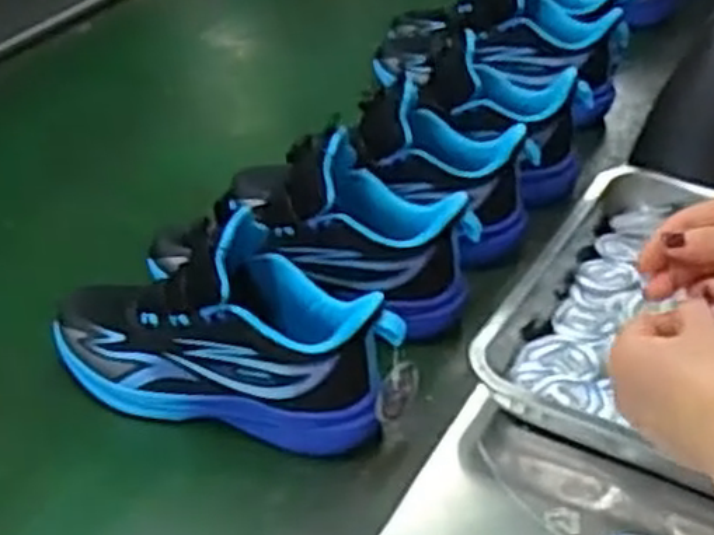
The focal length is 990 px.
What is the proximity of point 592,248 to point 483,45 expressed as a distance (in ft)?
1.059

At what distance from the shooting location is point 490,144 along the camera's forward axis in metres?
0.875

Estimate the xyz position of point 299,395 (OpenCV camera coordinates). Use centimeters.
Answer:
(-4.1, 9.0, 68.3)

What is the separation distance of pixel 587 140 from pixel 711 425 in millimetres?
697

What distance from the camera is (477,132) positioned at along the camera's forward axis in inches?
36.16

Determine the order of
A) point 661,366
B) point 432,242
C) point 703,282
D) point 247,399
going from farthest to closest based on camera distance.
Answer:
point 432,242
point 247,399
point 703,282
point 661,366

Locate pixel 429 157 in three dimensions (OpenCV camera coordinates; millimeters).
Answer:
(59, -91, 857)

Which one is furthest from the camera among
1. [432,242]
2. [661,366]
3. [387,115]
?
[387,115]

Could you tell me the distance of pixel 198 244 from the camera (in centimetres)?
67.7

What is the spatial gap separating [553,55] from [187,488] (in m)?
0.619

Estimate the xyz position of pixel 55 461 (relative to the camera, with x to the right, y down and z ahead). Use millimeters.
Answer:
(-222, 143, 700)

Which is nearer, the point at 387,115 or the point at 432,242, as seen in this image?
the point at 432,242

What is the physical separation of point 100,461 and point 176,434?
59mm

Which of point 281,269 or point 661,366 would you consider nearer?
point 661,366

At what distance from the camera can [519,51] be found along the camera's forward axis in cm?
108.3

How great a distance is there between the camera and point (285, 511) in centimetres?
68.8

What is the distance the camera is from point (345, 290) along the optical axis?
0.797 metres

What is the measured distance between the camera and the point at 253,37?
7.780 feet

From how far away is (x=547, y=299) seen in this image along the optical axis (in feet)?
2.689

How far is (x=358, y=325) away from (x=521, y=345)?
6.20 inches

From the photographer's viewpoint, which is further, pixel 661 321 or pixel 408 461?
pixel 408 461

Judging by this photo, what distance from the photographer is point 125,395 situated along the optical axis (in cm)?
72.3

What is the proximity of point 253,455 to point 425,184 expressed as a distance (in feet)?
0.943
